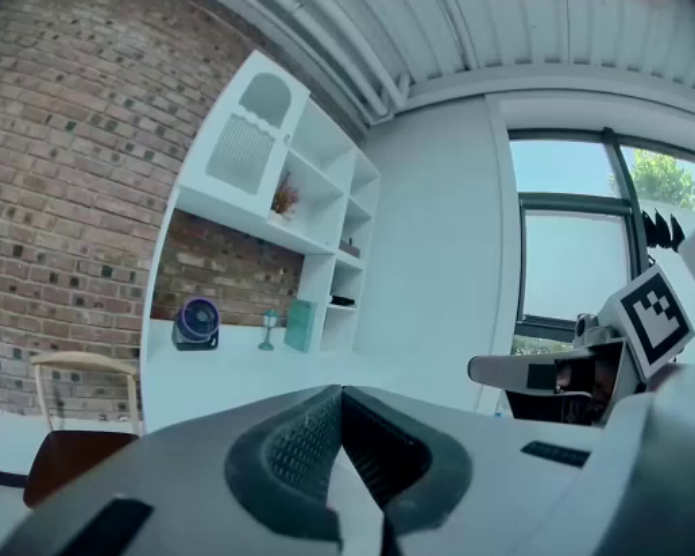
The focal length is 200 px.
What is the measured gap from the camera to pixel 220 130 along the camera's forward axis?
1.586ft

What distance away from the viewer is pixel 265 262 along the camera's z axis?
100.3 cm

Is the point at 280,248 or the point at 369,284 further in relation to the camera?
the point at 369,284

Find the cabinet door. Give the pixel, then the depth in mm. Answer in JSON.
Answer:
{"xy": [242, 146], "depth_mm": 557}

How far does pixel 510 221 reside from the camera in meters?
0.919

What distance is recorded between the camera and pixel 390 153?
4.870 feet

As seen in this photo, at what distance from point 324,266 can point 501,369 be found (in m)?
0.906

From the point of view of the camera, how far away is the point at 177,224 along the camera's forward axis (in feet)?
2.134

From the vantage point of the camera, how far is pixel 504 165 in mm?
972

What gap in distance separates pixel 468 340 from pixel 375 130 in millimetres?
1850

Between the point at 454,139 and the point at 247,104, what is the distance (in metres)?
1.316

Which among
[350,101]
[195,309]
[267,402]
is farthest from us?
[350,101]

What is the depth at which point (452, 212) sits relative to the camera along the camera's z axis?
1.113 metres

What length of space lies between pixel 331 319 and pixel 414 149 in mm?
1372

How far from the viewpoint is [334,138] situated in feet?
3.262

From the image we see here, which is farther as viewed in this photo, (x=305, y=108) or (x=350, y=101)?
(x=350, y=101)

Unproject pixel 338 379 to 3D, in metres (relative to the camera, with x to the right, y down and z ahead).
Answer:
(-0.032, 0.363, 0.675)

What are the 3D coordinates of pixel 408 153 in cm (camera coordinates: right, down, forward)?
(46.3, -94.6, 138.8)
